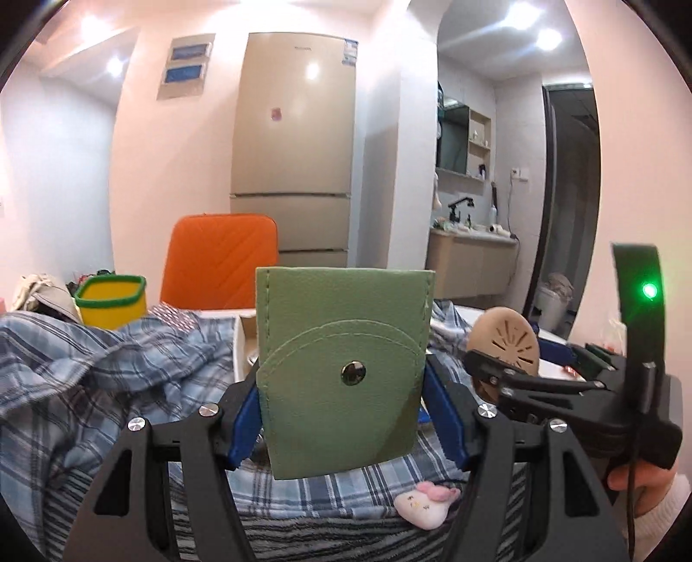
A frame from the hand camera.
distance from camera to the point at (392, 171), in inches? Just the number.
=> 48.9
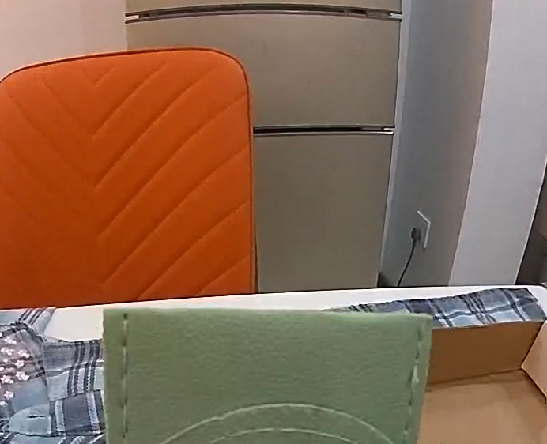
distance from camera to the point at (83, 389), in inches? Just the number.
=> 10.1
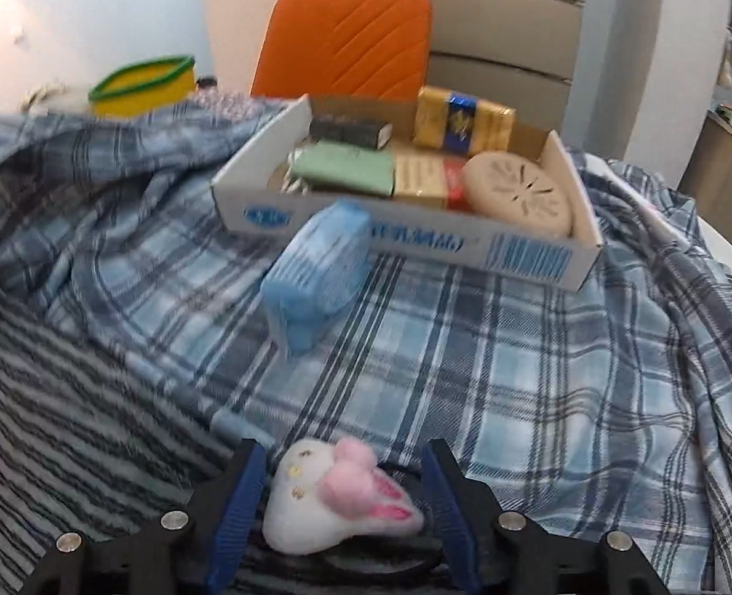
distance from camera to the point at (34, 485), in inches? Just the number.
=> 3.2
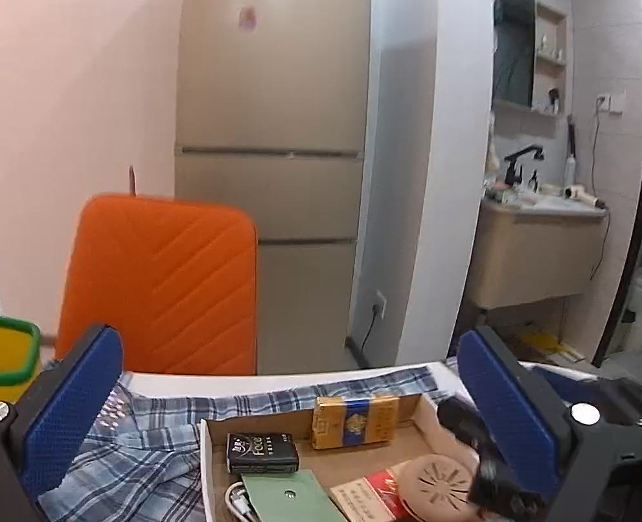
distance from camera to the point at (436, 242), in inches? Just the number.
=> 51.9
